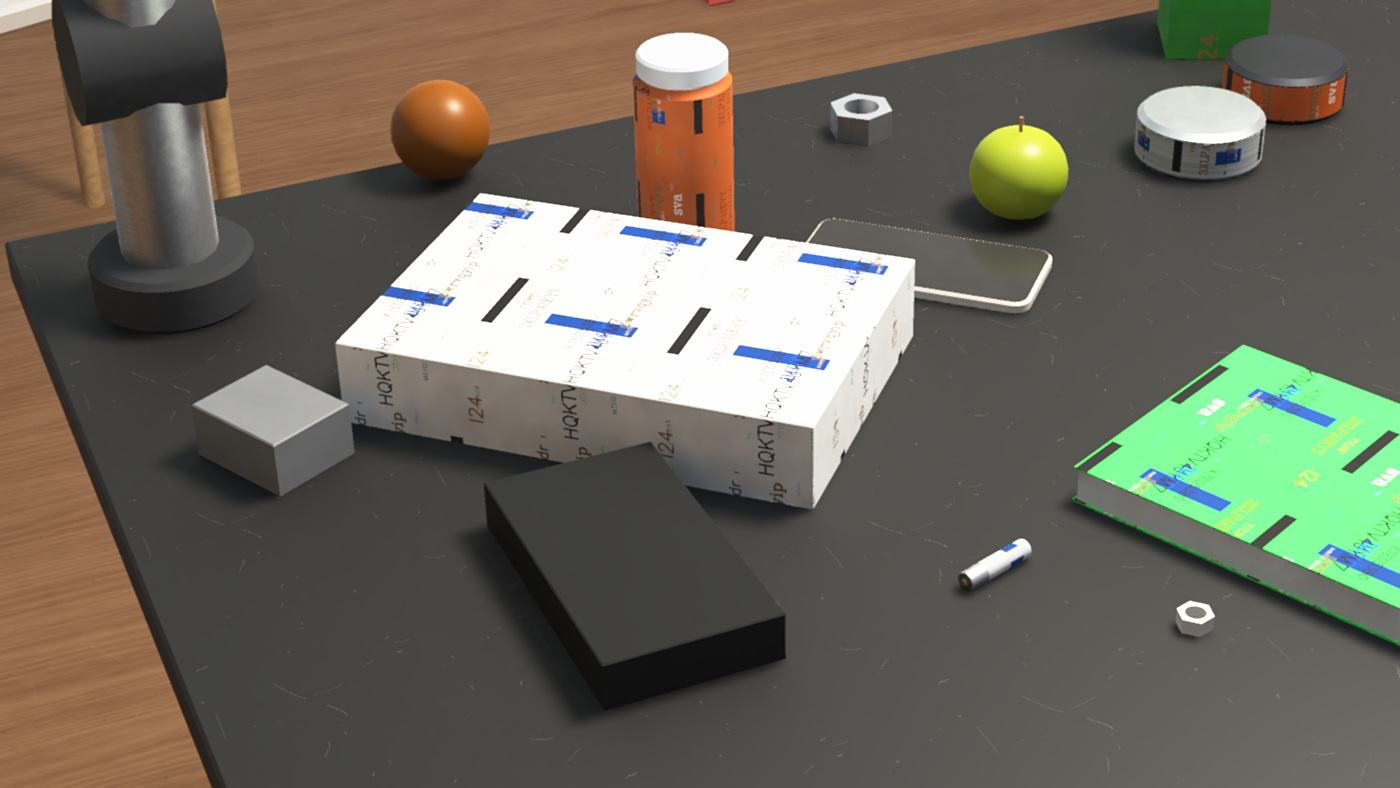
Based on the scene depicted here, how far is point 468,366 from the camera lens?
4.286 feet

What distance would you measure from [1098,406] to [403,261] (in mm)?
456

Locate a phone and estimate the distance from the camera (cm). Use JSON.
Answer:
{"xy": [949, 264], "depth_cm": 148.5}

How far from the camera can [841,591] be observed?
121.1cm

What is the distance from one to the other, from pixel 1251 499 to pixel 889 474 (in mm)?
194

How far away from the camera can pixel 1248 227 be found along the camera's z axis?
1536 mm

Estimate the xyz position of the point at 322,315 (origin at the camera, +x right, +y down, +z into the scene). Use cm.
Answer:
(-23.1, -4.8, 146.4)

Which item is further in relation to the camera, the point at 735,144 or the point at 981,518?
the point at 735,144

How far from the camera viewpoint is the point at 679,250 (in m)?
1.414

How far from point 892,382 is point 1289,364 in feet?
0.735

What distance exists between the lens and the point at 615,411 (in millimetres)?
1286

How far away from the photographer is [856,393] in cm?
132.0

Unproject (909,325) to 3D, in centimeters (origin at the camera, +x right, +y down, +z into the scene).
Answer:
(12.4, -4.0, 141.3)

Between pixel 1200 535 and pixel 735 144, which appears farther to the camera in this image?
pixel 735 144

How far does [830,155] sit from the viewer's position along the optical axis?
64.49 inches

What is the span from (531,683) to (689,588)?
0.294ft

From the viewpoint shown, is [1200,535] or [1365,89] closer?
[1200,535]

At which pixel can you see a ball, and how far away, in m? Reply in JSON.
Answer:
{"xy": [440, 129], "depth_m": 1.576}

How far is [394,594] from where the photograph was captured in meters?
1.217
